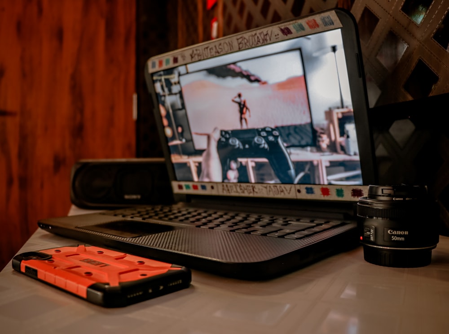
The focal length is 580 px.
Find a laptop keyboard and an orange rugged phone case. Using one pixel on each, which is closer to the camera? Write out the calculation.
Laptop keyboard: pixel (229, 221), depth ≈ 64.5 cm
Orange rugged phone case: pixel (103, 274), depth ≈ 47.1 cm
Compare the depths: 47.1 < 64.5
Closer: orange rugged phone case
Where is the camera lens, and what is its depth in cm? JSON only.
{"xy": [398, 226], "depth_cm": 52.4}
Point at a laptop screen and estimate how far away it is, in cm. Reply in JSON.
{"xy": [262, 112], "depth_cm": 70.3}
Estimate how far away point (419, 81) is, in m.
0.666
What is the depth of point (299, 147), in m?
0.676
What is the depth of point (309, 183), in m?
0.678
